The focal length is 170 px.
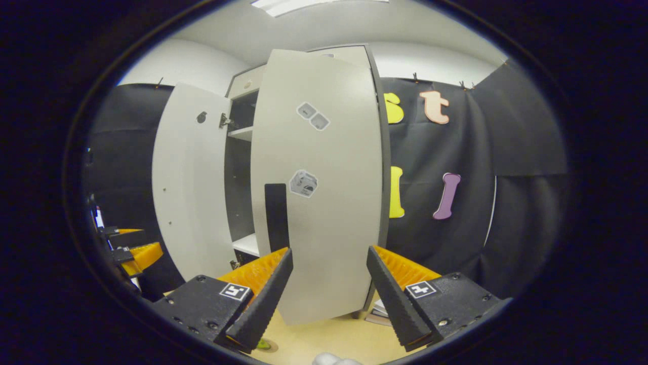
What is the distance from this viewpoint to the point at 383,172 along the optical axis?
31.4cm

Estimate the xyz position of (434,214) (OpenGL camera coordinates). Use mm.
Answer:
(605, -177, -743)

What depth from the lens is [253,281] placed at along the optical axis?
0.268 ft

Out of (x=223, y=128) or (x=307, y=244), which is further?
(x=223, y=128)

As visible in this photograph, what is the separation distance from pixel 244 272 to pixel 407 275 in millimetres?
114

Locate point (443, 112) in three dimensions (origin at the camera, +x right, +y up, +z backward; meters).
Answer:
(0.711, 0.508, -0.680)

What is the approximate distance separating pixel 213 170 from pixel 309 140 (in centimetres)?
33.9

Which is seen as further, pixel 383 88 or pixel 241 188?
pixel 383 88

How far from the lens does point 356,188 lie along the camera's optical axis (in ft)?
1.054

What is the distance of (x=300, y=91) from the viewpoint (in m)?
0.303

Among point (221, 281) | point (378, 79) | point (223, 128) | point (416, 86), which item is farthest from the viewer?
point (416, 86)

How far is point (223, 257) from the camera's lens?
1.389ft

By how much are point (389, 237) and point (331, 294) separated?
1.940ft

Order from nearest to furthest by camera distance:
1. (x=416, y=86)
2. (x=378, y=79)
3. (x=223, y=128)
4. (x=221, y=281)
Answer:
(x=221, y=281)
(x=378, y=79)
(x=223, y=128)
(x=416, y=86)

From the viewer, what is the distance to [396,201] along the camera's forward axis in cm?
81.6

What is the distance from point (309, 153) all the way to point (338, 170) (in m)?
0.069

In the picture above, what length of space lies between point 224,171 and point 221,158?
0.161 ft

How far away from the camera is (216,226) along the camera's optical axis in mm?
422

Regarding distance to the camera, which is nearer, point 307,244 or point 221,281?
point 221,281

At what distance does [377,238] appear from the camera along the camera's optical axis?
0.327 metres

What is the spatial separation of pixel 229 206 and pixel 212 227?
0.110 metres

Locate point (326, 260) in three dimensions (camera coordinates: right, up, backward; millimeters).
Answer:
(2, -193, -340)

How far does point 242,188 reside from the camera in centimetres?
55.9
